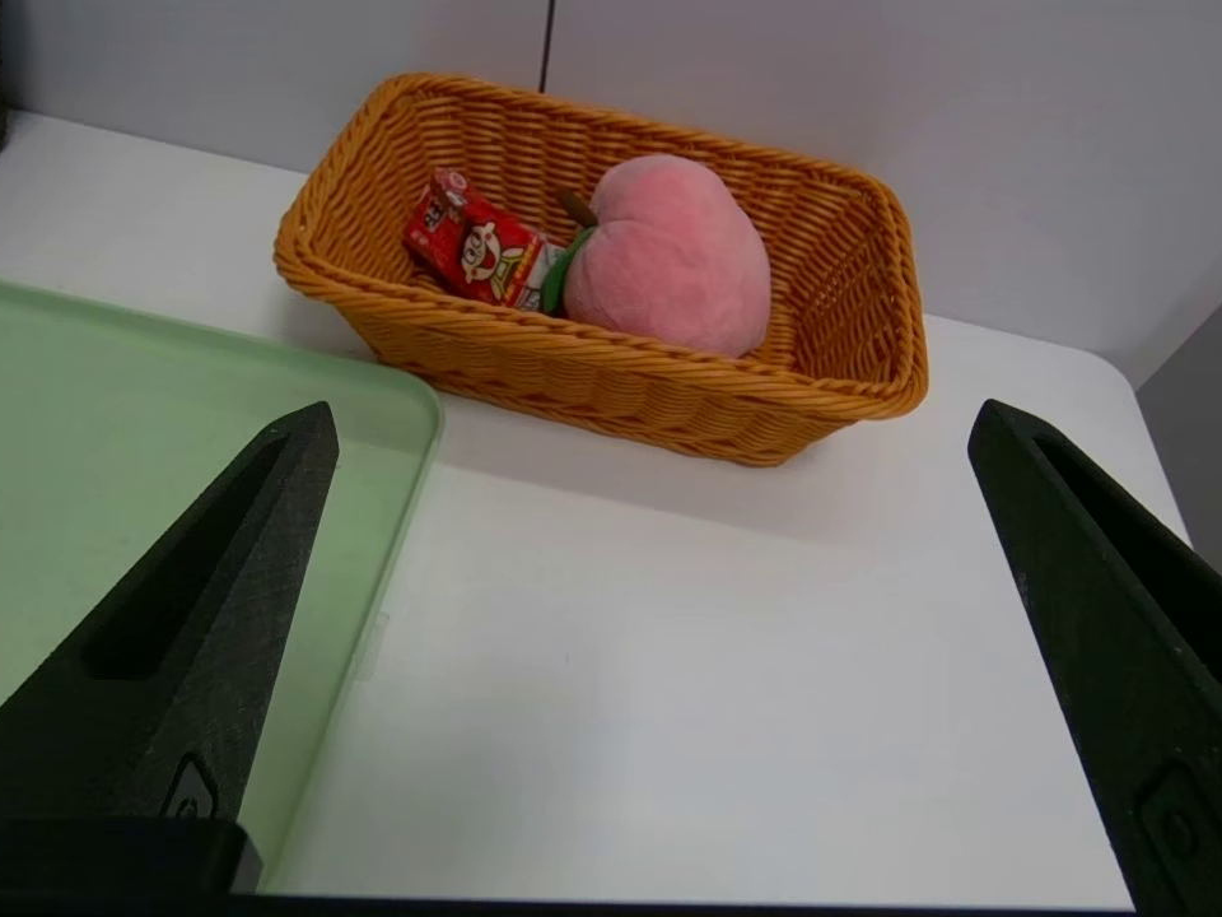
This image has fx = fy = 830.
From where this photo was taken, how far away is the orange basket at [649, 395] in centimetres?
37.9 centimetres.
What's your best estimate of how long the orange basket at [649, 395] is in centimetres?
29.2 centimetres.
